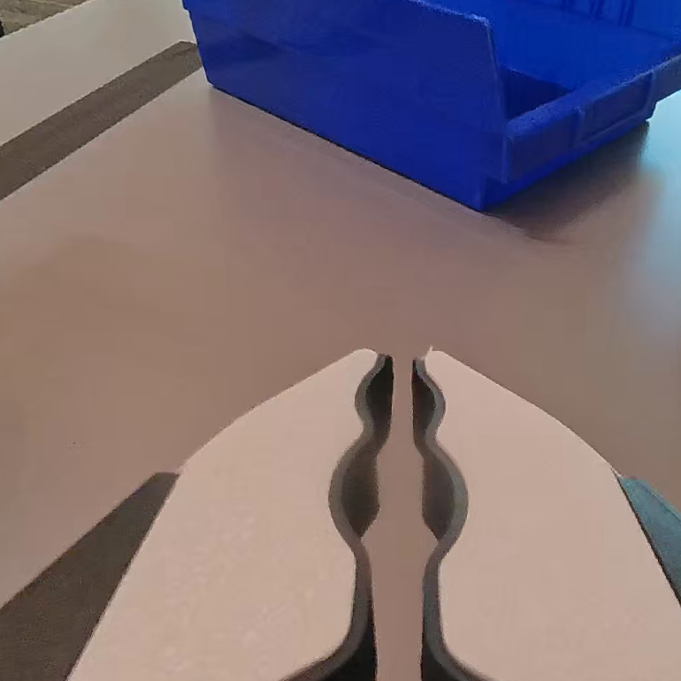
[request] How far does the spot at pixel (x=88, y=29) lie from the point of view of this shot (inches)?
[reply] 26.1 in.
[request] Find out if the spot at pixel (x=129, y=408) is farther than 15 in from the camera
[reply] No.
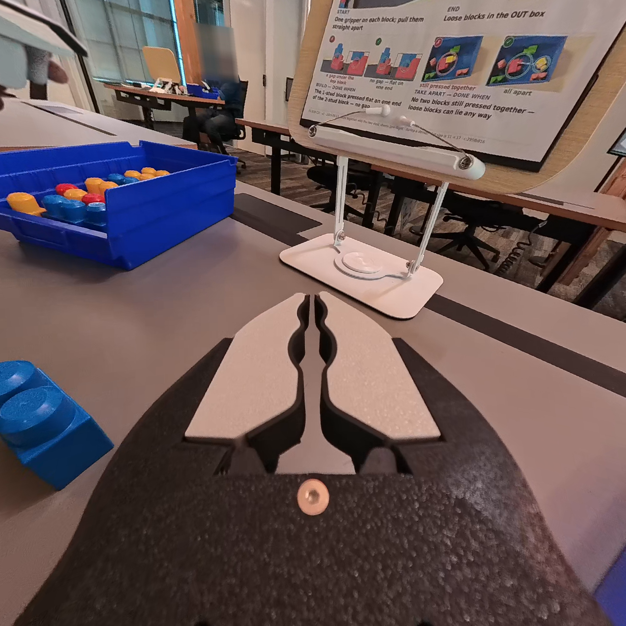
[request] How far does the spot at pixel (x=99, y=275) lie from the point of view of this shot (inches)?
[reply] 12.9 in.
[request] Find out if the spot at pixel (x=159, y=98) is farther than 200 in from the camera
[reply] No.
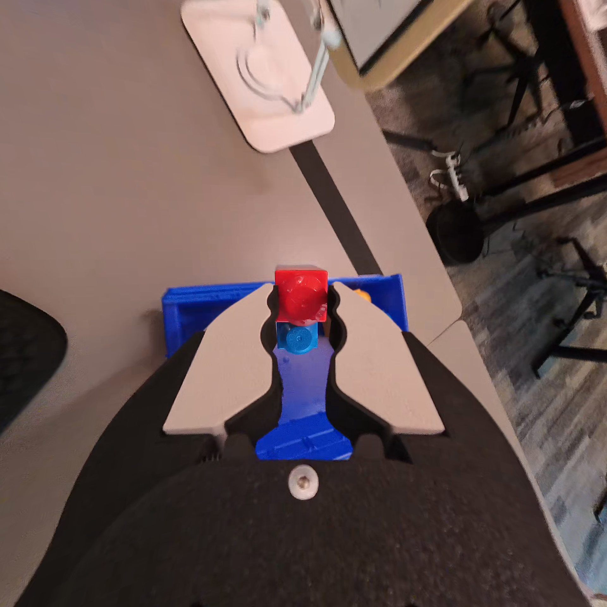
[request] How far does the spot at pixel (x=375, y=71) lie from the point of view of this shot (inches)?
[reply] 9.5 in.
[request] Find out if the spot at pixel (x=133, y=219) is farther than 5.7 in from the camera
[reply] Yes.
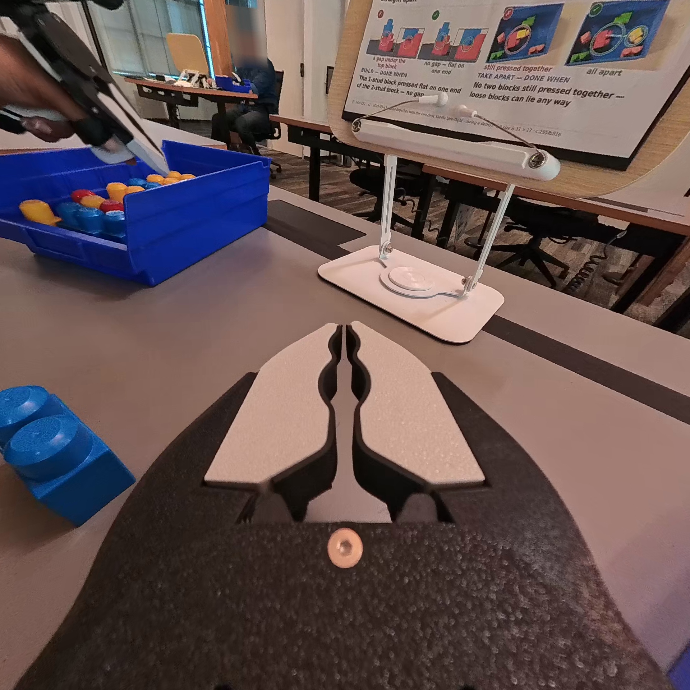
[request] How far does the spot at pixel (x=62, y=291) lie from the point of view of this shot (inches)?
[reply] 12.5 in.
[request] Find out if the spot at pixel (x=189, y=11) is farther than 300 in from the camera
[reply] No.
